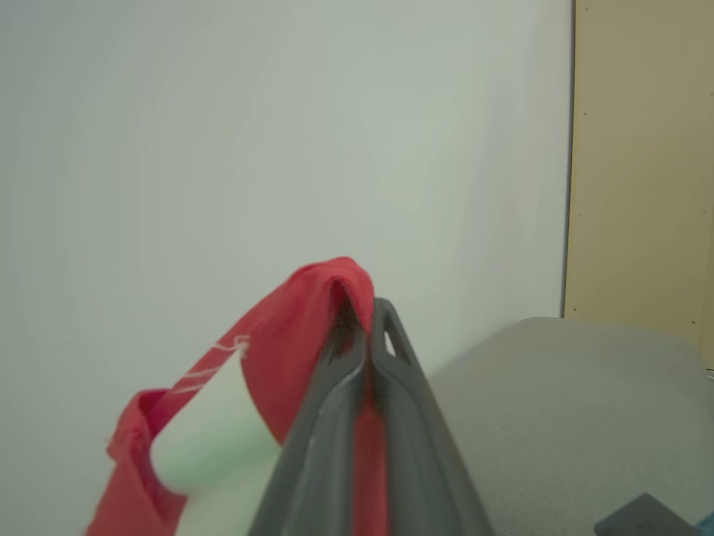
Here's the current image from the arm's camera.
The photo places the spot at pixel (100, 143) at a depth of 0.41 meters.
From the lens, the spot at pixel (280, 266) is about 0.60 meters away.
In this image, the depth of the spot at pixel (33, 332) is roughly 0.39 meters.
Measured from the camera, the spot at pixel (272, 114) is 0.56 meters away.
